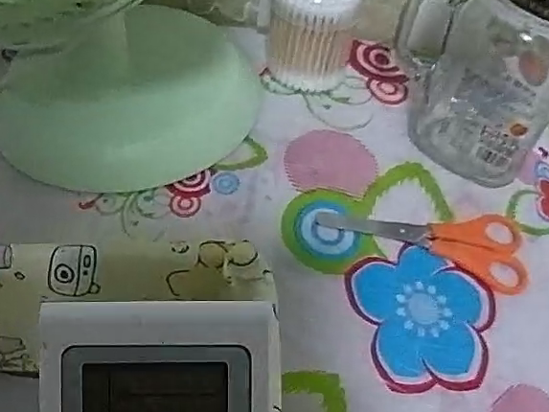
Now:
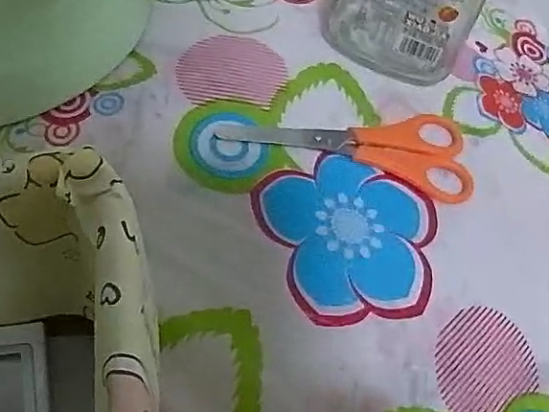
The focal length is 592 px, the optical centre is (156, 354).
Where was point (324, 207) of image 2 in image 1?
[403, 292]
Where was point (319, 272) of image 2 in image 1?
[396, 347]
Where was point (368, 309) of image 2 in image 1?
[434, 381]
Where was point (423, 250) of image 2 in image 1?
[482, 334]
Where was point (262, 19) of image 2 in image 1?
[358, 117]
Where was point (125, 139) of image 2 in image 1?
[240, 216]
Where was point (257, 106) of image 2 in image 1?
[351, 198]
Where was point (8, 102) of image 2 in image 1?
[137, 171]
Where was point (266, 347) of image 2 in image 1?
[351, 406]
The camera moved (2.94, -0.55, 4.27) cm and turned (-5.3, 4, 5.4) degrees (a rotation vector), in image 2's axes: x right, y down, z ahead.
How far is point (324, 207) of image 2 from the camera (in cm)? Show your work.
Same point in image 1: (403, 292)
Lens distortion: too large to triangulate
Estimated depth: about 24.6 cm
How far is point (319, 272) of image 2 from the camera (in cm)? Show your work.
Same point in image 1: (396, 347)
Lens distortion: too large to triangulate
Estimated depth: about 23.6 cm
